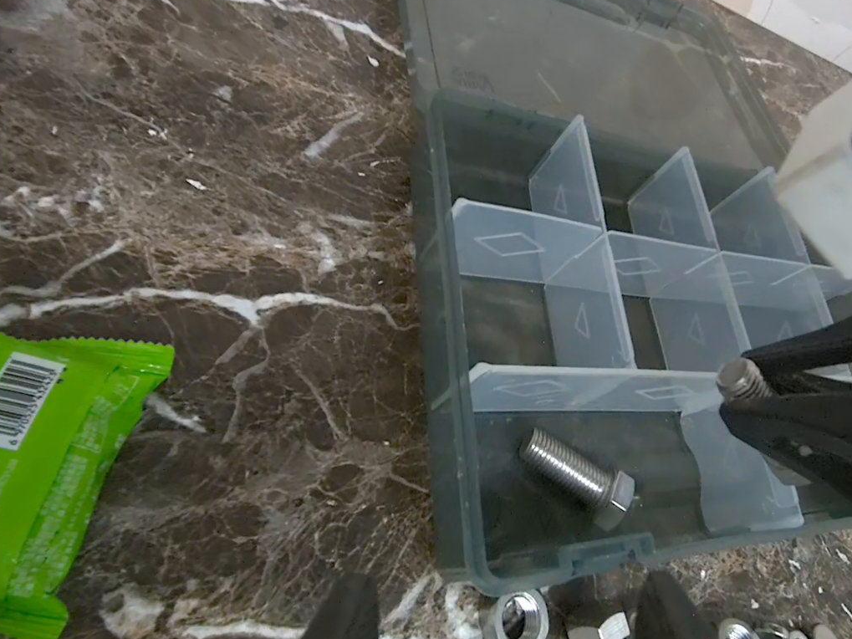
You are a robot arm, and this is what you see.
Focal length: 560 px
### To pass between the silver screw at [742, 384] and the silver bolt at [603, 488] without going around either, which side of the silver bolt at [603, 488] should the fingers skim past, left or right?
right

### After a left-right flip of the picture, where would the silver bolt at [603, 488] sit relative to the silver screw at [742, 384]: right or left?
right

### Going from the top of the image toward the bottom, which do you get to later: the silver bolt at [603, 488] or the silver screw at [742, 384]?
the silver bolt

